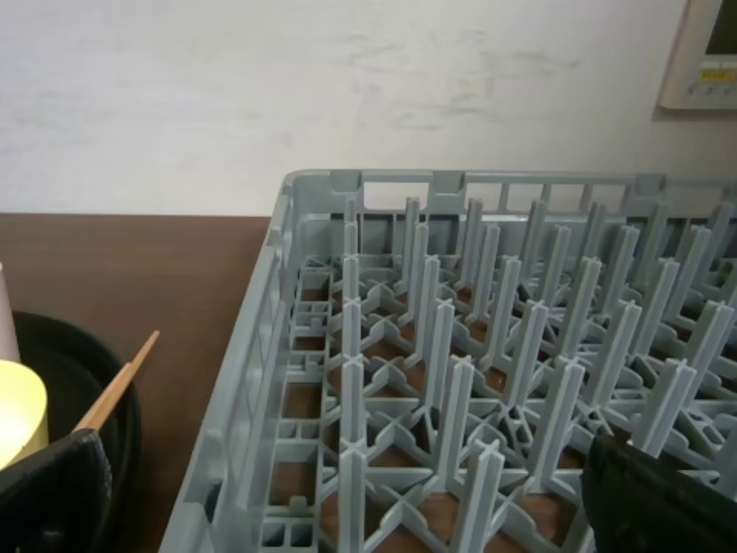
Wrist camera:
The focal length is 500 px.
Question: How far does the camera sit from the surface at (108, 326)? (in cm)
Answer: 41.4

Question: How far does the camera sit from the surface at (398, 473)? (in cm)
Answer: 27.4

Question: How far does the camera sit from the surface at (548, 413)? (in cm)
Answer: 26.6

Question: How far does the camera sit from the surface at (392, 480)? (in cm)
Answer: 27.4

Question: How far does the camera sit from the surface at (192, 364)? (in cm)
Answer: 37.6

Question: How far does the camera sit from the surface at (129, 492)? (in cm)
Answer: 26.9

